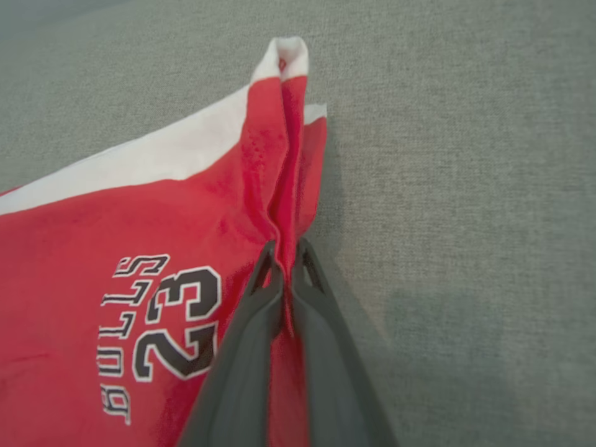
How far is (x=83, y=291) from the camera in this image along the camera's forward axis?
5.24 inches

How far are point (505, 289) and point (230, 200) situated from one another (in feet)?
0.359

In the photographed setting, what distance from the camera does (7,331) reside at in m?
0.141

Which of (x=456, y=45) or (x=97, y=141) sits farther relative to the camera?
(x=97, y=141)

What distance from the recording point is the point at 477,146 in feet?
0.445

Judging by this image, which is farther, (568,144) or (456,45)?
(456,45)

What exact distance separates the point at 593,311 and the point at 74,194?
0.765 ft

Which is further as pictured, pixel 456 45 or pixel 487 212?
pixel 456 45

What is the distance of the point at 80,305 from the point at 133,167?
70 mm

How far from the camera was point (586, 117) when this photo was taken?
0.430 feet

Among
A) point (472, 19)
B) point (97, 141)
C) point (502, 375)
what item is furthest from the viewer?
point (97, 141)

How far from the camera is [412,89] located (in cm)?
15.0

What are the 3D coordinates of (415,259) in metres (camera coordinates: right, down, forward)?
(0.047, 0.015, 0.127)

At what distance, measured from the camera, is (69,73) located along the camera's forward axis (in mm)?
219

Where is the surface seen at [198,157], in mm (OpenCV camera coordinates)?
(-46, -30, 138)

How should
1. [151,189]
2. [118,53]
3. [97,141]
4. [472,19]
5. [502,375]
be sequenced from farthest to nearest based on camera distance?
[118,53]
[97,141]
[472,19]
[151,189]
[502,375]

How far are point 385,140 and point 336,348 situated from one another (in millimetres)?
108

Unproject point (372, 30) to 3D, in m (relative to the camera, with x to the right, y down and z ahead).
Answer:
(0.041, -0.105, 0.168)

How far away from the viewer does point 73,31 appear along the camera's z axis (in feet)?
0.802

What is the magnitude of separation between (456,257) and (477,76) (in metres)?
0.087

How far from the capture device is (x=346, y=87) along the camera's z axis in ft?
0.519

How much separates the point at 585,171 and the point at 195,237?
156 millimetres

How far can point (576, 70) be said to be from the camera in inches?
5.43
